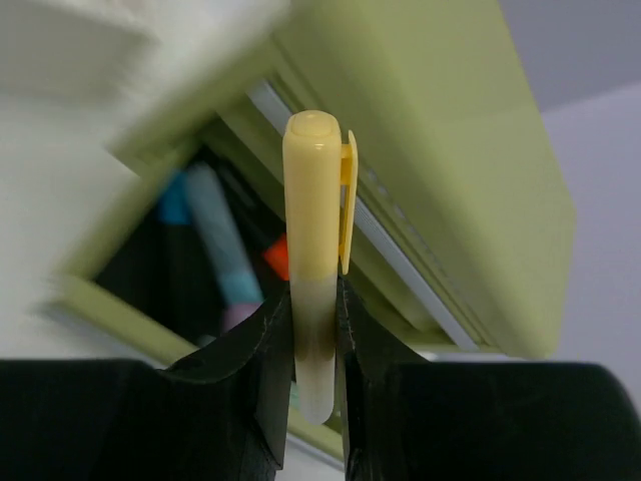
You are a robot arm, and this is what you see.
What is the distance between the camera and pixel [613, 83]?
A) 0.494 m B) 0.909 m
A) 0.494 m
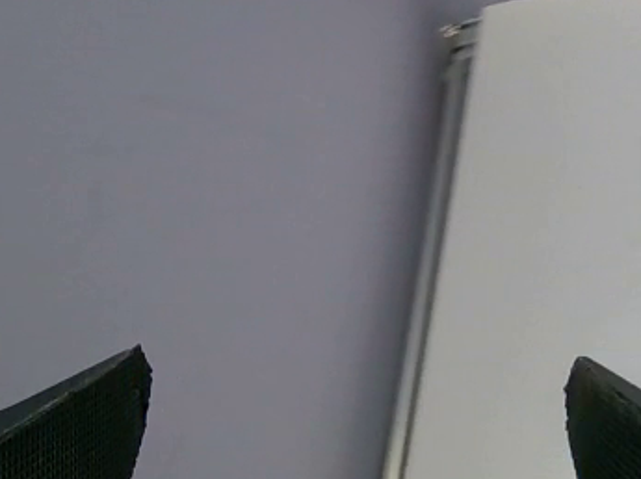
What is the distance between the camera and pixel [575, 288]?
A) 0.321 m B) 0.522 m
B) 0.522 m
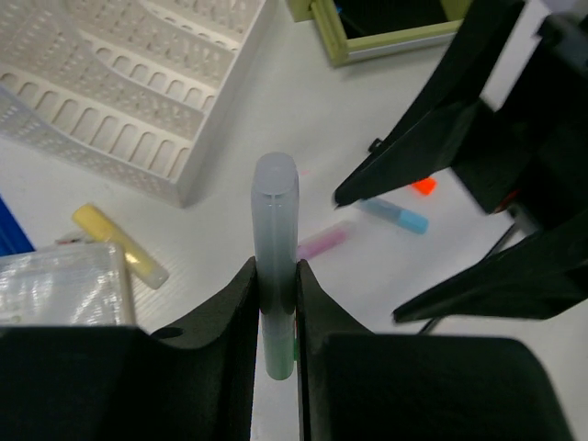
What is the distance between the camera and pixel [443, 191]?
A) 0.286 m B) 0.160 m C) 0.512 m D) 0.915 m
C) 0.512 m
